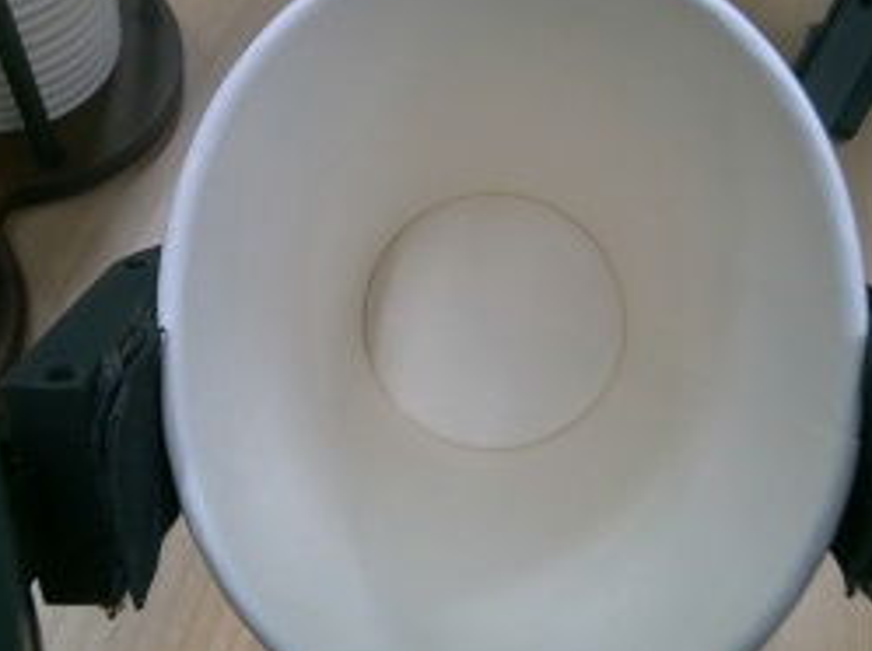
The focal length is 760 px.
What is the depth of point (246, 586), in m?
0.075
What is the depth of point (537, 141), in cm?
11.1
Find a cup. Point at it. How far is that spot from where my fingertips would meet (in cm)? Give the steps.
Where the fingertips would meet: pixel (453, 330), depth ≈ 11.4 cm
Cup: pixel (495, 316), depth ≈ 14.2 cm
Forward = object depth - fingertip depth = 14.2 - 11.4 = 2.8 cm
Right of the fingertips ≈ 1.0 cm
Down from the fingertips ≈ -0.1 cm
Distance = √(forward² + right² + down²) = √(2.8² + 1.0² + (-0.1)²) = 3.0 cm
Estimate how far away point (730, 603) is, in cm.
7.5
